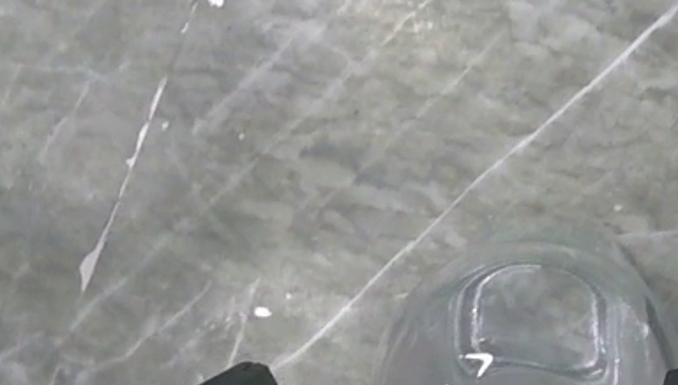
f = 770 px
Range to the spot at pixel <184, 343>? 15.2 inches
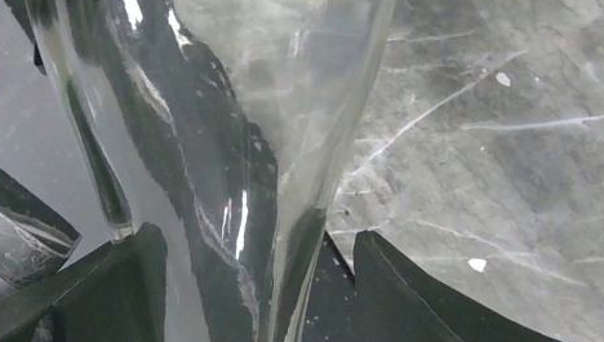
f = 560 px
Range to the spot at pixel <5, 156>? 17.2 inches
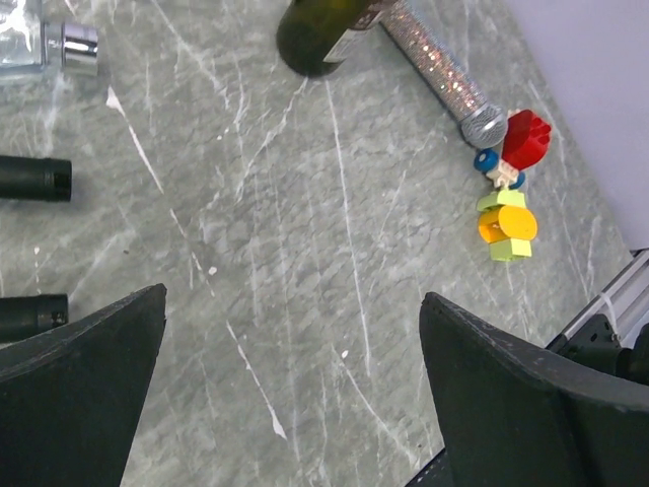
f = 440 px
Range to the spot at pixel <533, 389>? 3.3 inches
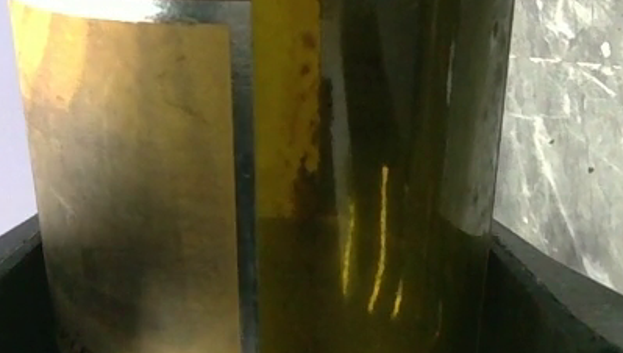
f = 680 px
Range to the spot at pixel <427, 114>? 3.1 inches
